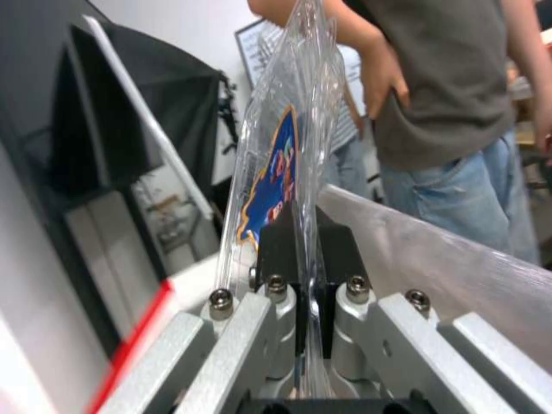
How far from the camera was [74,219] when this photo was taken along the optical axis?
0.846 m

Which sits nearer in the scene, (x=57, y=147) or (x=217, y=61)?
(x=57, y=147)

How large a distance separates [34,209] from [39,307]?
7.48 inches

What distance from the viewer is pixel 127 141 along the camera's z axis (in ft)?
3.630

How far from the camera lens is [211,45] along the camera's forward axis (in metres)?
2.406

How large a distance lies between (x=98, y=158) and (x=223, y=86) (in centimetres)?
62.2

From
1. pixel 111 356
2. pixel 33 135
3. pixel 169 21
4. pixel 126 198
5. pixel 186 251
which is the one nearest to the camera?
pixel 33 135

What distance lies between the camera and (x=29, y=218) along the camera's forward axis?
756 millimetres

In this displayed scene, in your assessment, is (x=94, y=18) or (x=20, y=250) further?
(x=94, y=18)

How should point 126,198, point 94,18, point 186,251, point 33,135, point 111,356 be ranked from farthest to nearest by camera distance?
point 186,251 → point 126,198 → point 94,18 → point 111,356 → point 33,135

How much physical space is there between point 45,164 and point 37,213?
10.0cm

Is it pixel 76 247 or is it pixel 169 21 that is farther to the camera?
pixel 169 21

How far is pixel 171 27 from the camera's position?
2.342 m

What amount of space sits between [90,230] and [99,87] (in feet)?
1.308

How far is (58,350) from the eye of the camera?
73.1 centimetres

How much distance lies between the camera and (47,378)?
0.682 m

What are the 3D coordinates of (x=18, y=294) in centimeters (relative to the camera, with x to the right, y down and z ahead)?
(-62.1, 15.4, 67.0)

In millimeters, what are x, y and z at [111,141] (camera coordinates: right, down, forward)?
(-588, -181, 995)

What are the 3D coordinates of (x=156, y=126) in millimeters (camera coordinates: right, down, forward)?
(-461, -236, 1070)

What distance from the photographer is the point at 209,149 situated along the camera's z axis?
1.212m

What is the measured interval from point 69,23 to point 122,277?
0.677 meters

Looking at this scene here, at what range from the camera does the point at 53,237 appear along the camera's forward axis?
2.386 feet

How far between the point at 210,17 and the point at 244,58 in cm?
40.0
